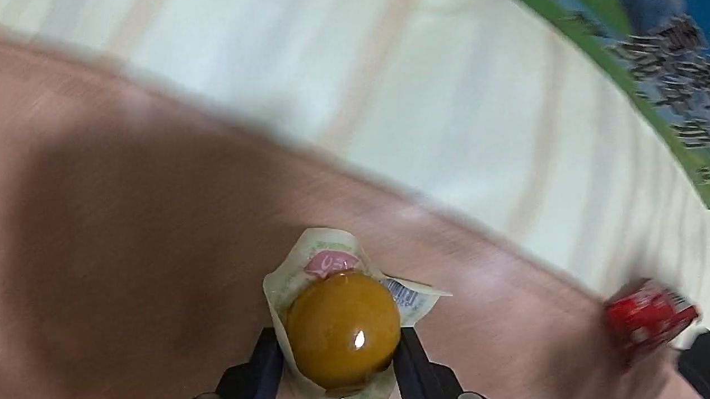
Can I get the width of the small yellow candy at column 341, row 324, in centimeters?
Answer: 3.5 cm
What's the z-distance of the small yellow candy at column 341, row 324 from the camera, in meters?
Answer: 0.098 m
